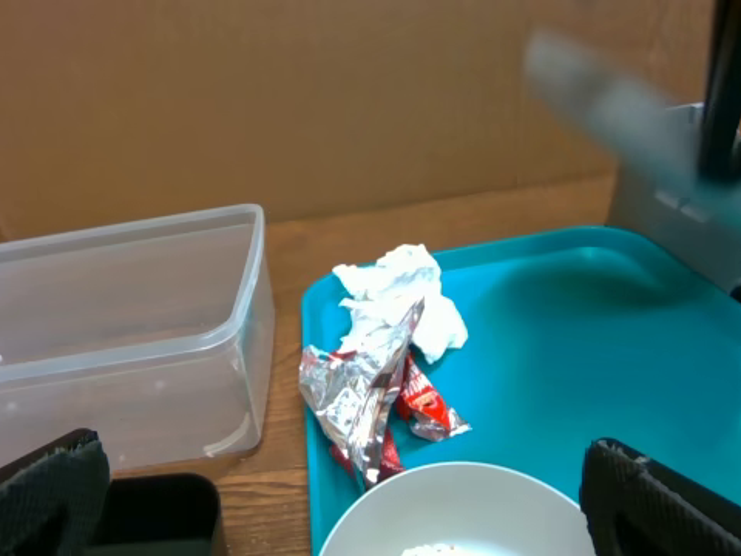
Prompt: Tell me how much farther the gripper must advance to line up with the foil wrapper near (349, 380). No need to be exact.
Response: 16 centimeters

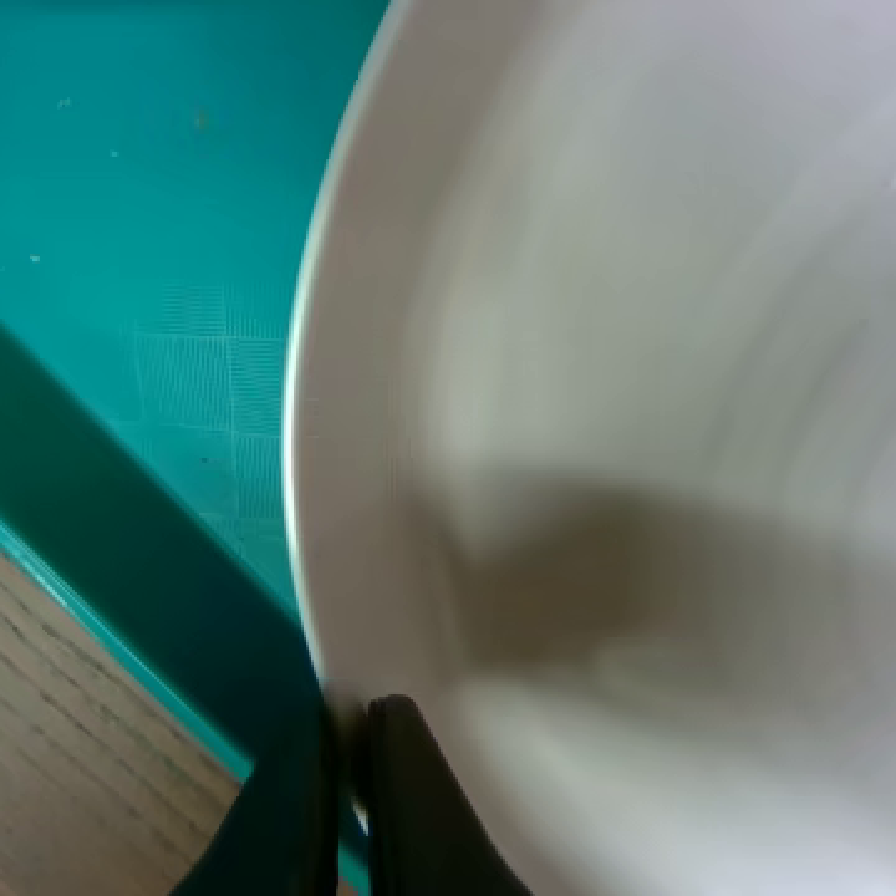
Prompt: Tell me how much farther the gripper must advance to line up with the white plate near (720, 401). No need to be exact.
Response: 1 centimeter

